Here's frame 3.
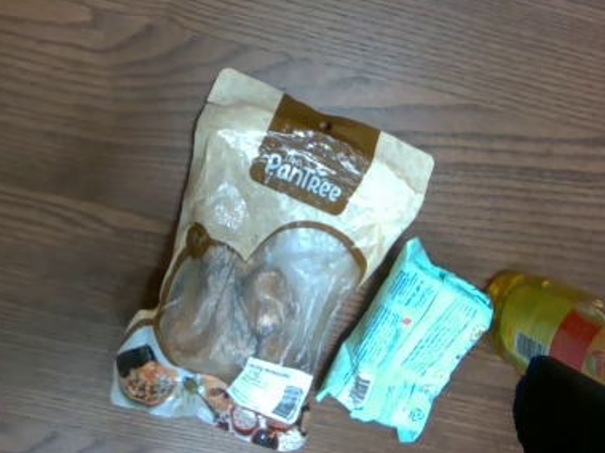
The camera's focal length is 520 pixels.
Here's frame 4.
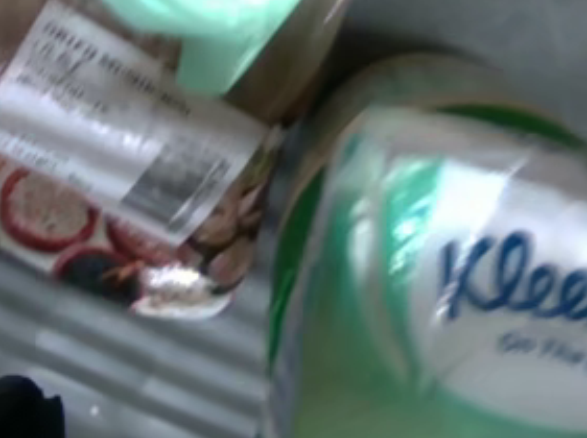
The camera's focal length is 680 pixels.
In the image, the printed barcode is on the left.
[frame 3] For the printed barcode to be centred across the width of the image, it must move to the left.
